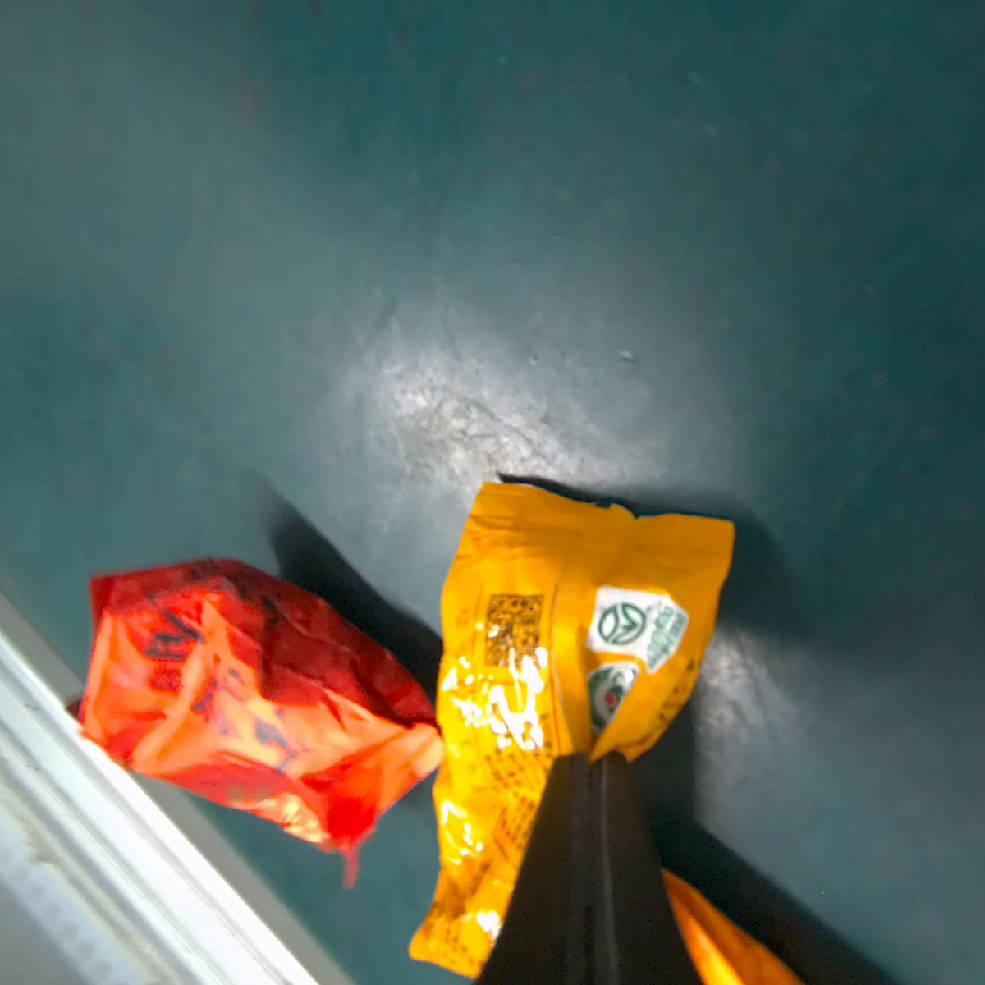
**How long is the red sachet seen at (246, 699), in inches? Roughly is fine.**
3 inches, roughly.

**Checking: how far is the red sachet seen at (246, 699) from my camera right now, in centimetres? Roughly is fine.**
I'd say 13 centimetres.

